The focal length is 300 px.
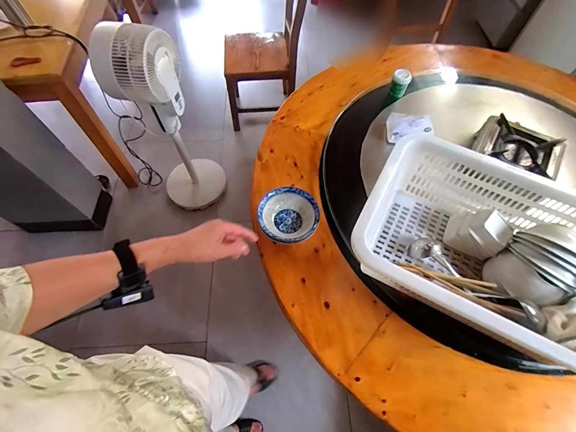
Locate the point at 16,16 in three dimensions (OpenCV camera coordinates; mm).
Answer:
(-1100, -811, 1217)

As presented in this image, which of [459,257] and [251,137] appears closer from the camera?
[459,257]

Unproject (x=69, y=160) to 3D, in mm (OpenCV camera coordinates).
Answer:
(-968, -248, 1330)

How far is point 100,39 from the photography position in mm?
1049

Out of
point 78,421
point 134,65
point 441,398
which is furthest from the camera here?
point 134,65

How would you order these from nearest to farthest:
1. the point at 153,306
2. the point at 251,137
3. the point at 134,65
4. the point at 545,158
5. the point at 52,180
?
the point at 545,158, the point at 134,65, the point at 52,180, the point at 153,306, the point at 251,137

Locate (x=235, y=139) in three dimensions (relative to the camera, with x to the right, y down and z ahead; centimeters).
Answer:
(-34.4, -49.7, 194.9)

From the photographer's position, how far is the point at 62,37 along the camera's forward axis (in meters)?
1.200

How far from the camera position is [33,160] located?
122.1cm

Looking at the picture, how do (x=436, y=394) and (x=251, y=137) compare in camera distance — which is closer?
(x=436, y=394)

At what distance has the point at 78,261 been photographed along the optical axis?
38.9cm

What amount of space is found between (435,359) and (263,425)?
0.905m

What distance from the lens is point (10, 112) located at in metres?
1.101

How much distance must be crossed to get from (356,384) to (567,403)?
1.432ft

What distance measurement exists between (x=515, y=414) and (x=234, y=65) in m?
1.816

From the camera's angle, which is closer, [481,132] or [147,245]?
[147,245]

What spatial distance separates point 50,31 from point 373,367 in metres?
1.620

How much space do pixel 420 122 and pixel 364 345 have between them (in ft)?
2.083

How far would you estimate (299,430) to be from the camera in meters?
1.239

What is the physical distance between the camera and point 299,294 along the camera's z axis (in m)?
0.726

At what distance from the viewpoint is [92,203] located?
1.483m

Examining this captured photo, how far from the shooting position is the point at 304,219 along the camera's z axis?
31.10 inches

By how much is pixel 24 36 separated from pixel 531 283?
6.033ft
